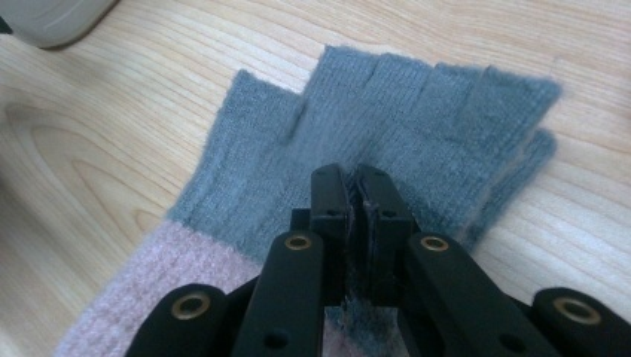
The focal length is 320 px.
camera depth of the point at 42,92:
18.3 cm.
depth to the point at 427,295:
5.9 cm.
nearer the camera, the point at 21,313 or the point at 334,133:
The point at 334,133.
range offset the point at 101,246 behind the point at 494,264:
2.8 cm.
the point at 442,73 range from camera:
11.7 cm.
